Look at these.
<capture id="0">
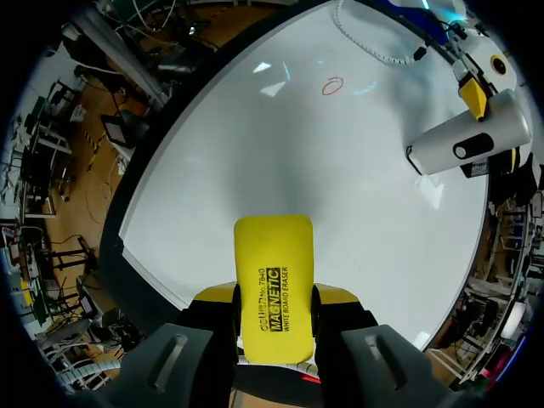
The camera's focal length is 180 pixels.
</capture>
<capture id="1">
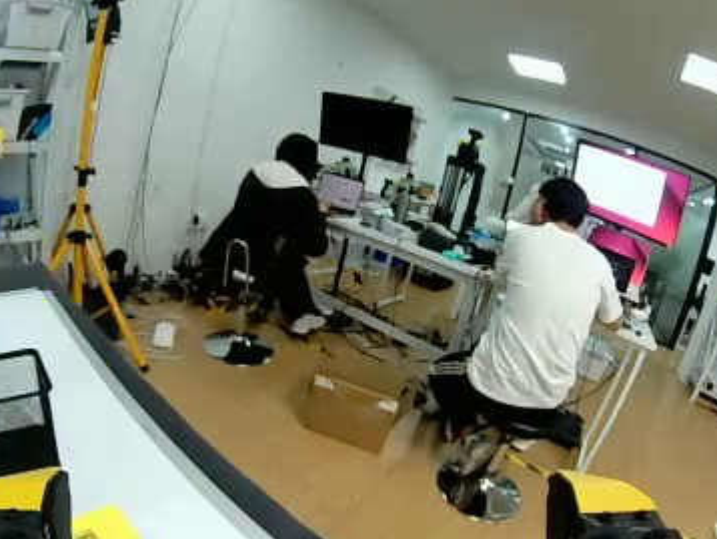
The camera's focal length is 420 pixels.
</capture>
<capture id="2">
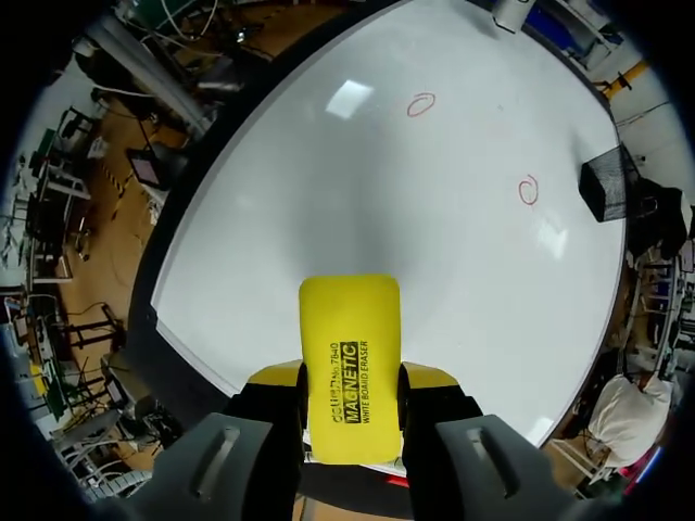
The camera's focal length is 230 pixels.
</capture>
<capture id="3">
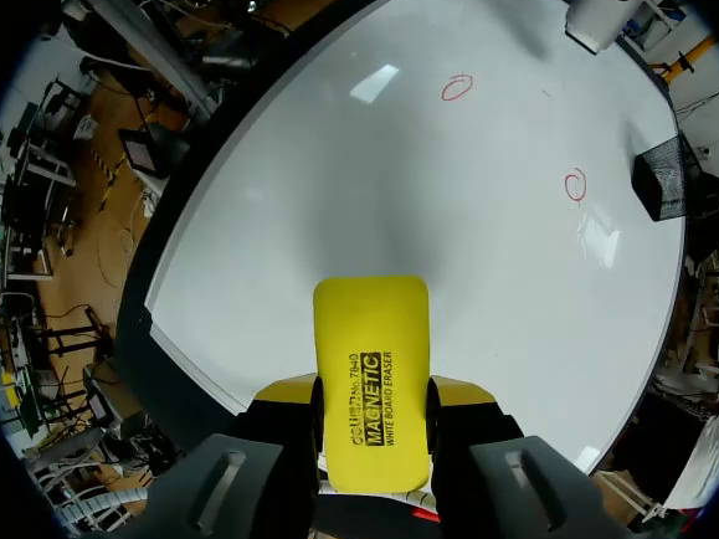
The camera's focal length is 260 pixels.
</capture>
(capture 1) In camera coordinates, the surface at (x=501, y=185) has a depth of 217.0in.
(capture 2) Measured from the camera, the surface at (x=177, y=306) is 7.7in away.
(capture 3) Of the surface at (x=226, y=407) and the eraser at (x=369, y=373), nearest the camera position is the eraser at (x=369, y=373).
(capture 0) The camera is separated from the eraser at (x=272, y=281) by 3.6in.
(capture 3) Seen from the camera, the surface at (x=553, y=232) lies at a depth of 7.2in.
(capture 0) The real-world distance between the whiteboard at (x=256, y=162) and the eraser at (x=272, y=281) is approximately 5.6in.
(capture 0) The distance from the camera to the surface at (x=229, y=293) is 3.3in.
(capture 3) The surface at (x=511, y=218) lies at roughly 7.4in from the camera.
